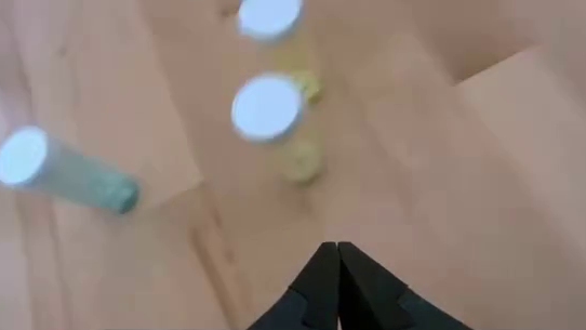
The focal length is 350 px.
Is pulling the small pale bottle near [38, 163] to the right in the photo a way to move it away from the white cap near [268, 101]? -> No
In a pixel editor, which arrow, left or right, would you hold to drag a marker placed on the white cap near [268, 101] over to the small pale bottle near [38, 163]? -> Left
